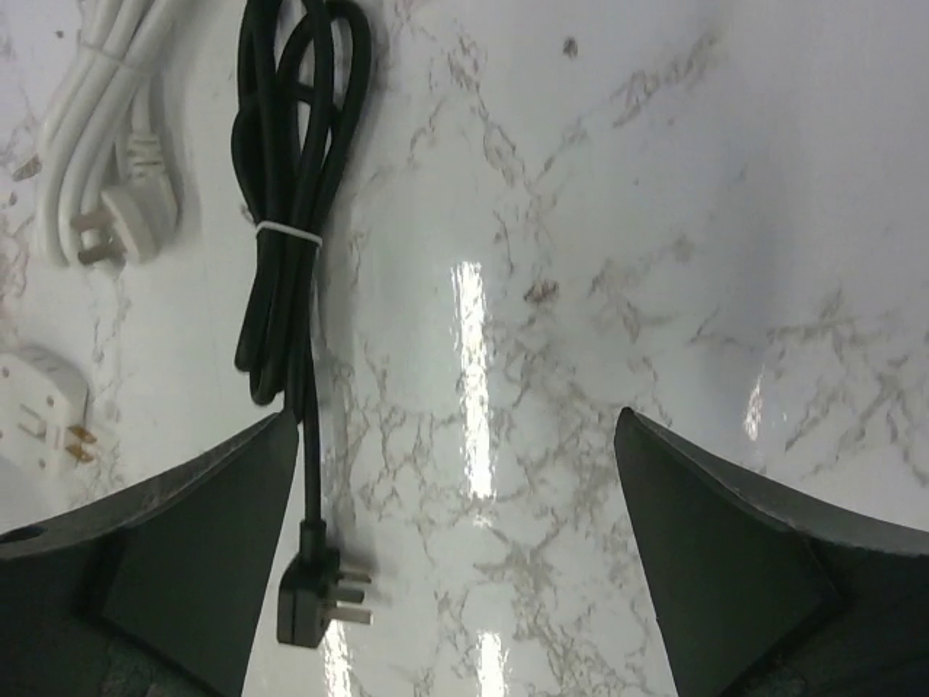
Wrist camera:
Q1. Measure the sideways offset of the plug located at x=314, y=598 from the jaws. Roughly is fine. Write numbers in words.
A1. left by six centimetres

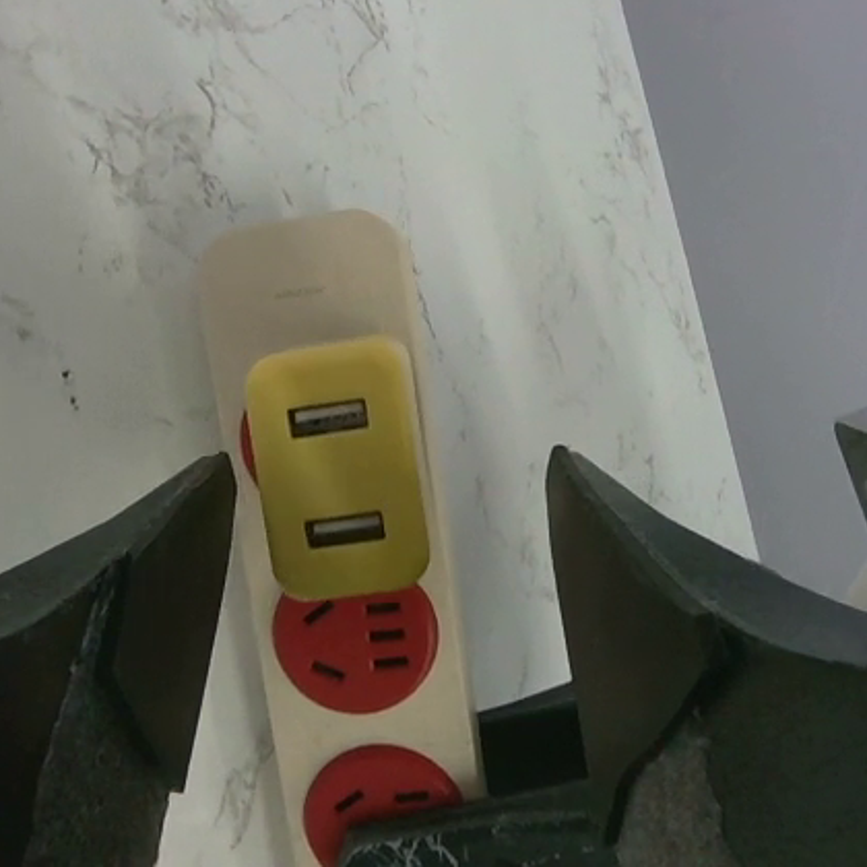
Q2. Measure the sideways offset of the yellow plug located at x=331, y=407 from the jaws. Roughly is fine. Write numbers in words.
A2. left by one centimetre

